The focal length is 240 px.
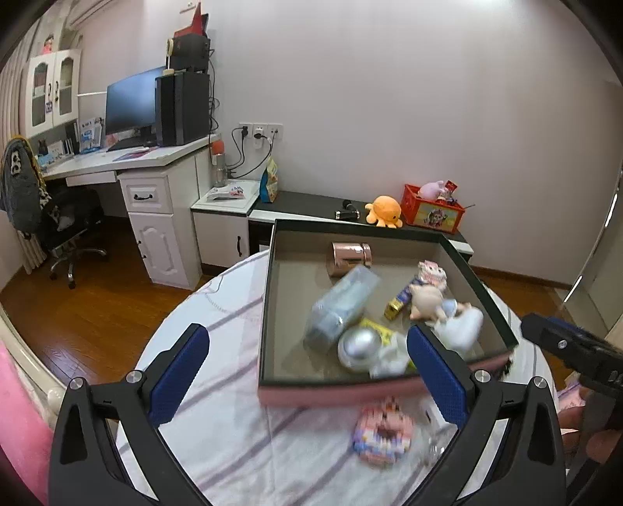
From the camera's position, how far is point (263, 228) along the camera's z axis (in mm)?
1112

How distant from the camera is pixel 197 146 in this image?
99.6cm

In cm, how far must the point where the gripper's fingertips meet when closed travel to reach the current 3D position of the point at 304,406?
11.1

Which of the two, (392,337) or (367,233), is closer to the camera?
(392,337)

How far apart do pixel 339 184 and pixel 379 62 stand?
0.752 meters

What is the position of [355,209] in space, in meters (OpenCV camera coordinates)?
(0.247, -0.234, 1.162)

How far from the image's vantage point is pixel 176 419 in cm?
15.3

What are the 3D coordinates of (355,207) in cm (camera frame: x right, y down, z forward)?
(26.9, -26.8, 127.4)

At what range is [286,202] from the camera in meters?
1.238

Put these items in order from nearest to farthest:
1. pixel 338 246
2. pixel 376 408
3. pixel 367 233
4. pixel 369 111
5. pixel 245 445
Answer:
1. pixel 245 445
2. pixel 376 408
3. pixel 338 246
4. pixel 367 233
5. pixel 369 111

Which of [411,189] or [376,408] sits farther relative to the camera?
[411,189]

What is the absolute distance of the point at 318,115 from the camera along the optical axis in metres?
1.110

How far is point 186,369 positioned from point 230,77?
141.6cm

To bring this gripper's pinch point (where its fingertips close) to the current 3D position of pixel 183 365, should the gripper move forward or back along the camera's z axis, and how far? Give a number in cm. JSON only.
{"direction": "back", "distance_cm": 5.1}

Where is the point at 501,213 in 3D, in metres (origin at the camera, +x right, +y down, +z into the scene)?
(1.399, -0.306, 1.270)

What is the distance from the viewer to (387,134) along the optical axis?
112.8 centimetres

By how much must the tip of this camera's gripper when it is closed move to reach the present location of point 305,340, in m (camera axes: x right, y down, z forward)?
(-0.001, 0.053, 0.109)

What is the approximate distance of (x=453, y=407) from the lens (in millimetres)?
59

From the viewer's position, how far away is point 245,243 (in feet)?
3.819

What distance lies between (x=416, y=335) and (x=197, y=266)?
4.365ft

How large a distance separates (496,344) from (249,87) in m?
1.413

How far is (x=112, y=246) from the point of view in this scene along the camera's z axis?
1.395 m

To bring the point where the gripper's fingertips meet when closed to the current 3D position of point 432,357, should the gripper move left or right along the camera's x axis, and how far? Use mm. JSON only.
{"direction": "right", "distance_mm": 51}

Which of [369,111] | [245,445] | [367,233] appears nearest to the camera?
[245,445]

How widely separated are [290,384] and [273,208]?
108.4 cm

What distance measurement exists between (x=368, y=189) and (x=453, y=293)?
1.114 metres

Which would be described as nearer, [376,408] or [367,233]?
[376,408]
